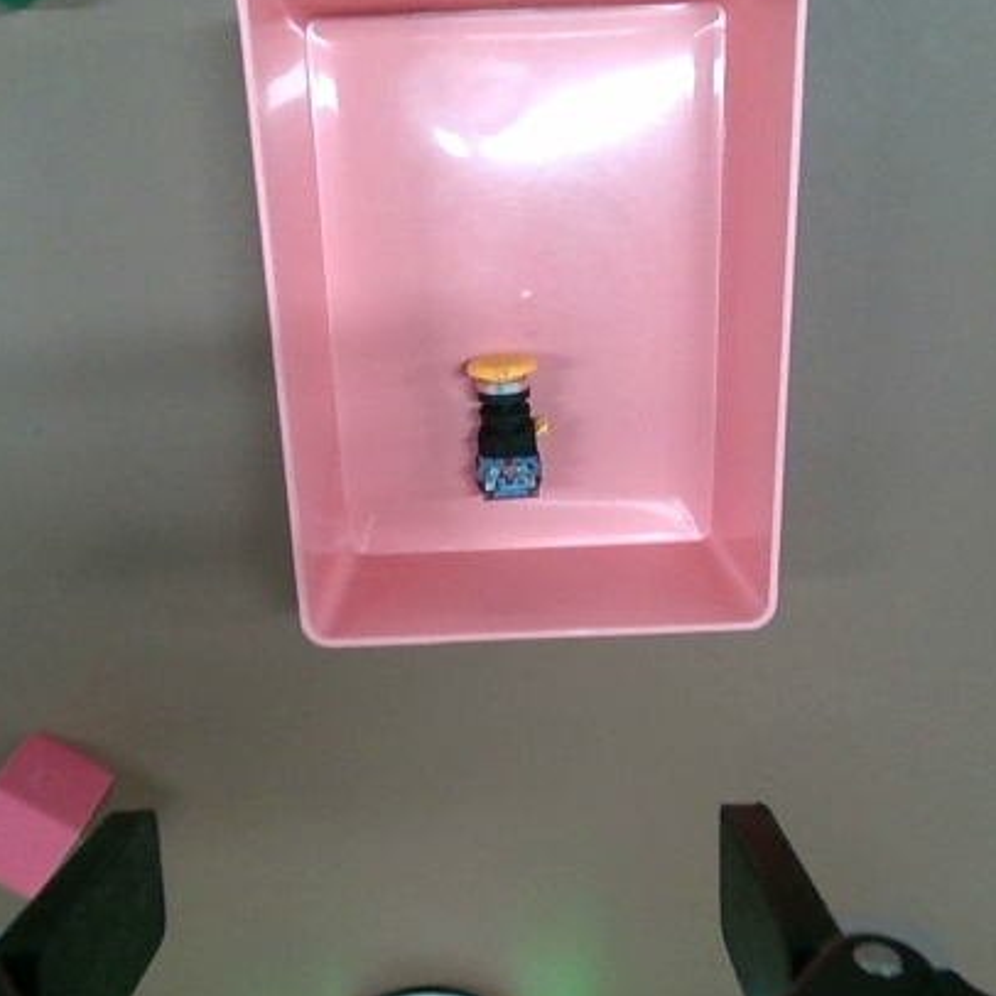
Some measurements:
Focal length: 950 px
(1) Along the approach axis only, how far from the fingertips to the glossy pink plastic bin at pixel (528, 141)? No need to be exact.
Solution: Approximately 37 cm.
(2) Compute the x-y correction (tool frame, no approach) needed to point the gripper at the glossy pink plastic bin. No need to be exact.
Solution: That's 3 cm to the right and 20 cm up.
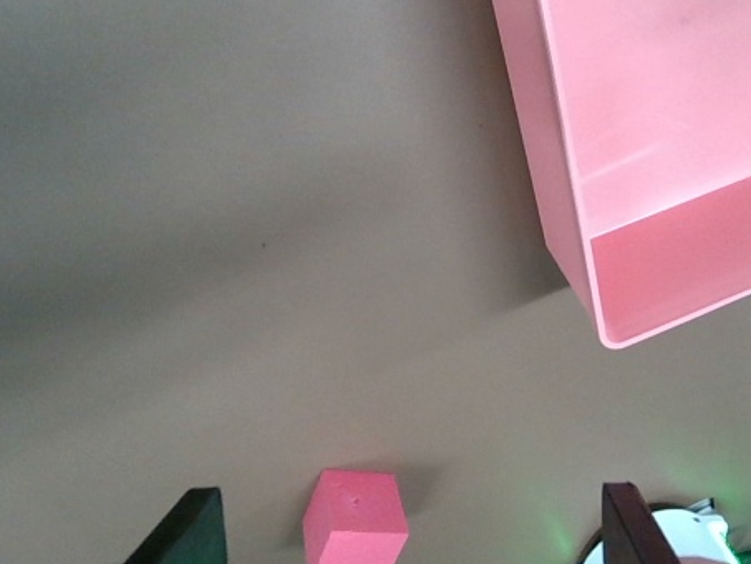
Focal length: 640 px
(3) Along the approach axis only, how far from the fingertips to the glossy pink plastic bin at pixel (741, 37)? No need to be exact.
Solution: Approximately 27 cm.
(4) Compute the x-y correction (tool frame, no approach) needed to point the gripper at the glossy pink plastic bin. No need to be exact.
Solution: That's 20 cm to the right and 17 cm up.
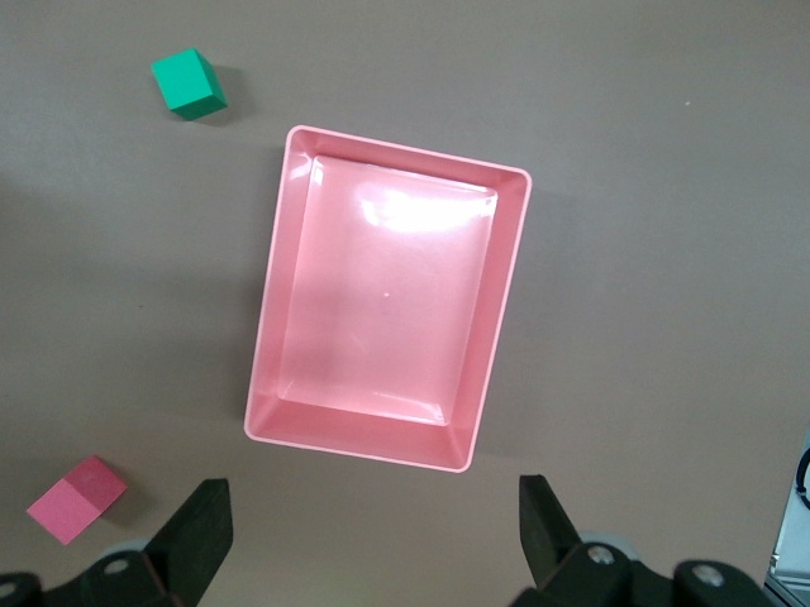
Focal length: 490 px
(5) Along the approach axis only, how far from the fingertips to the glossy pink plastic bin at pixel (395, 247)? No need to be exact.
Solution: Approximately 43 cm.
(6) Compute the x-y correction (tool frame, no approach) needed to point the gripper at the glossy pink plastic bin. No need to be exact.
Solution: That's 0 cm to the right and 8 cm up.
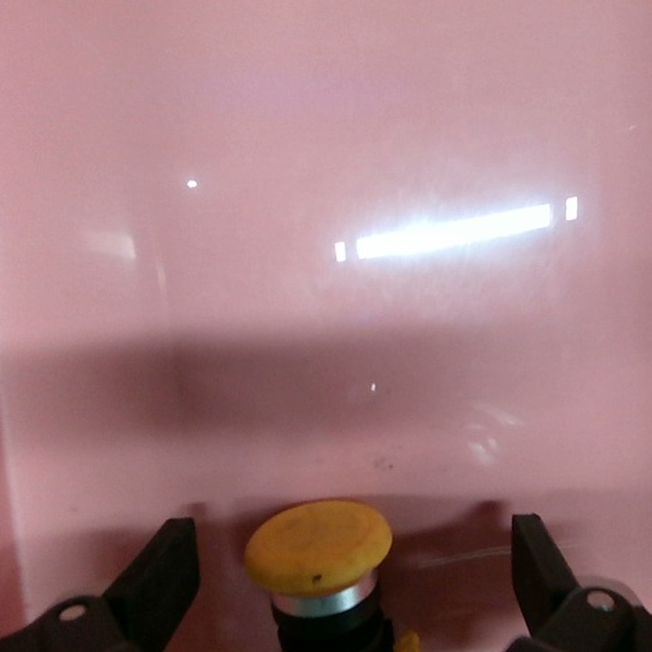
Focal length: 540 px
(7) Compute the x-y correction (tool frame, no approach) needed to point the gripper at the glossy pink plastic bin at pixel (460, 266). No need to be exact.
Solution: That's 3 cm to the right and 8 cm up.
